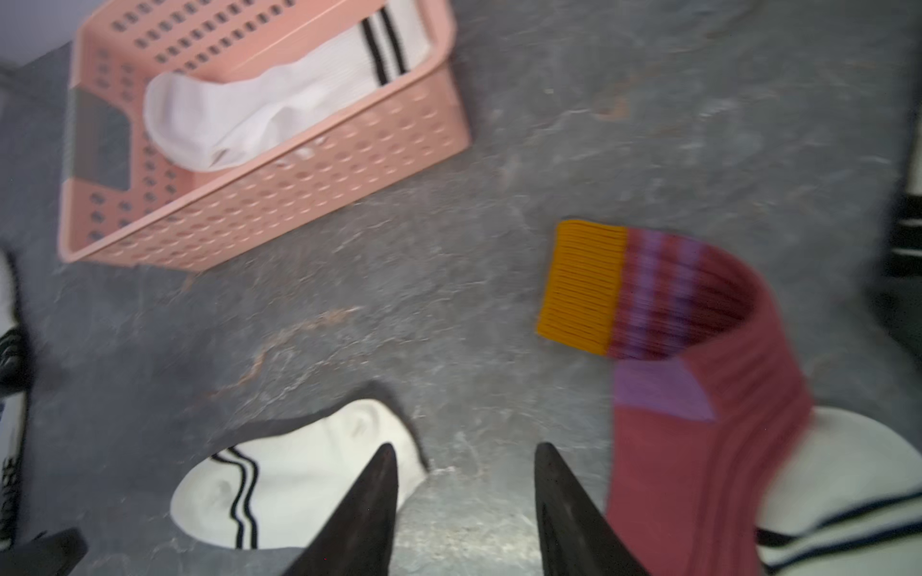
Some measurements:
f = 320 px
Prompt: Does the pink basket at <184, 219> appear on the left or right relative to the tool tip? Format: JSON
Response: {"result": "left"}

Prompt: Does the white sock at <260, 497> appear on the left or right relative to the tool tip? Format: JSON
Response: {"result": "left"}

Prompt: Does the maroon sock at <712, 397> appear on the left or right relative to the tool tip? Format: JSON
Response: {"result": "right"}

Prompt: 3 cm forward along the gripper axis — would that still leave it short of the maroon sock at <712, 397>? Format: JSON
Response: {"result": true}

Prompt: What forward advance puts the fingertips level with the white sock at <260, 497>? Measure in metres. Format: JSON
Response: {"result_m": 0.083}

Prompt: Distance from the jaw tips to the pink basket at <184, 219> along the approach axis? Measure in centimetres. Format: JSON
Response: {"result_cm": 14.5}

